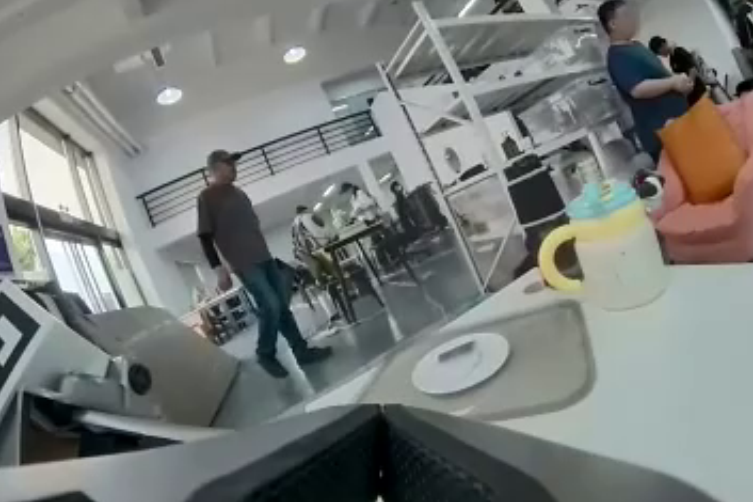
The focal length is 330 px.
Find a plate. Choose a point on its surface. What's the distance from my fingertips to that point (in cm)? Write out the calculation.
Where the fingertips would meet: at (373, 391), depth: about 10.7 cm
Plate: at (453, 368), depth: about 45.6 cm
Ahead = object depth - fingertip depth = 45.6 - 10.7 = 34.9 cm
Right of the fingertips: about 9.4 cm
Down from the fingertips: about 13.9 cm
Straight-line distance = sqrt(ahead^2 + right^2 + down^2) = sqrt(34.9^2 + 9.4^2 + 13.9^2) = 38.7 cm
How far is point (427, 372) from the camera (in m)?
0.479
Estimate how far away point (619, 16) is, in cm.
157.3
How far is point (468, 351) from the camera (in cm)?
47.8
